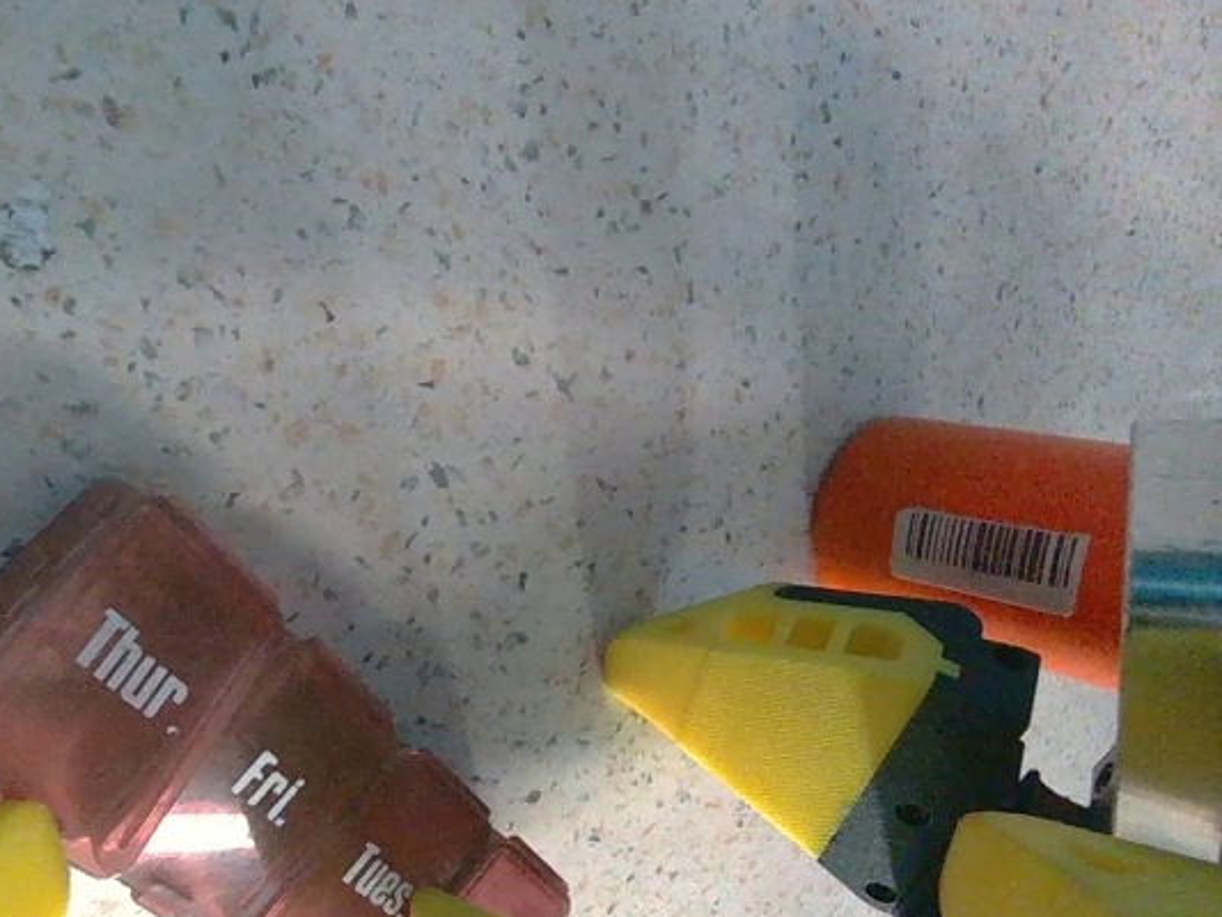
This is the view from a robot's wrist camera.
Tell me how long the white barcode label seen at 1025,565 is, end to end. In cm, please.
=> 3.8
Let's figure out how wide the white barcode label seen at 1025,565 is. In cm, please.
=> 1.6
